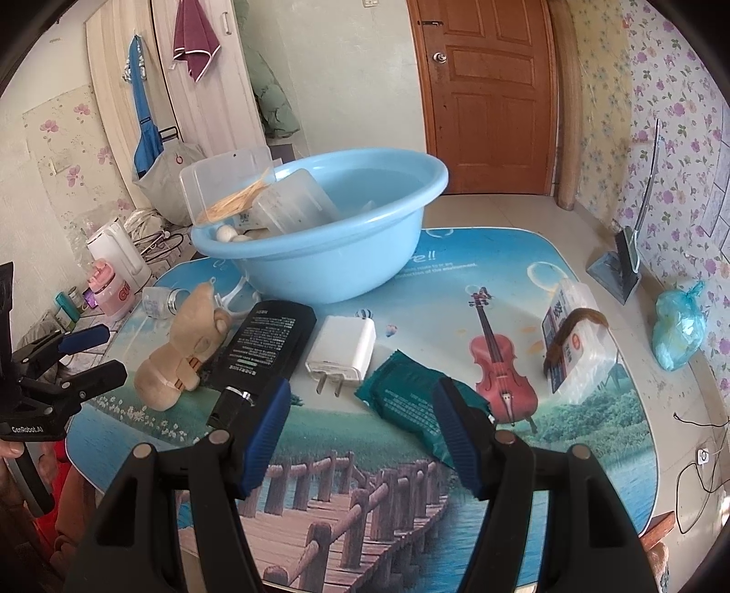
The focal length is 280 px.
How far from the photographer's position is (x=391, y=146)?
4.613ft

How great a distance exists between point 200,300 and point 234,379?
0.230 ft

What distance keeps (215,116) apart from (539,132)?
172.6 centimetres

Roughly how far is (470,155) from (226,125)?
1325 millimetres

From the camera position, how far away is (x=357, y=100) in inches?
47.74

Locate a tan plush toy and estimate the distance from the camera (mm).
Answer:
[182,351], 182 mm

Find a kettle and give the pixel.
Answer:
(119,255)

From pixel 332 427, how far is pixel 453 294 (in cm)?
15.1

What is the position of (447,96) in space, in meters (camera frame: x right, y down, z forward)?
(0.469, -1.154, 1.159)

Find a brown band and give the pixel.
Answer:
[564, 336]

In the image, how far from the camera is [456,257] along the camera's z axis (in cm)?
27.8

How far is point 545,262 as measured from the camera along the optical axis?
25.2 cm

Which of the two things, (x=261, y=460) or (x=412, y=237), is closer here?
(x=261, y=460)

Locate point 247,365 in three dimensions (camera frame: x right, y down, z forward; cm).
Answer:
(-8.1, 4.1, 18.3)

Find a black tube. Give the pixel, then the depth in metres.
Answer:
[264, 351], 0.192 metres

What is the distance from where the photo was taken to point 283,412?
0.104 meters

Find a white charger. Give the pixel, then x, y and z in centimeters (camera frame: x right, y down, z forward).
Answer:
[342, 351], at (-1.2, 2.8, 17.9)

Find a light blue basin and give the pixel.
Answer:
[319, 255]

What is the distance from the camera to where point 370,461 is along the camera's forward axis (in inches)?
5.77

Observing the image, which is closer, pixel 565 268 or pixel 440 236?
pixel 565 268

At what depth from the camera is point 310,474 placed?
145 millimetres

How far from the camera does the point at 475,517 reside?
0.361ft

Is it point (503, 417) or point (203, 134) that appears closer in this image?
point (503, 417)
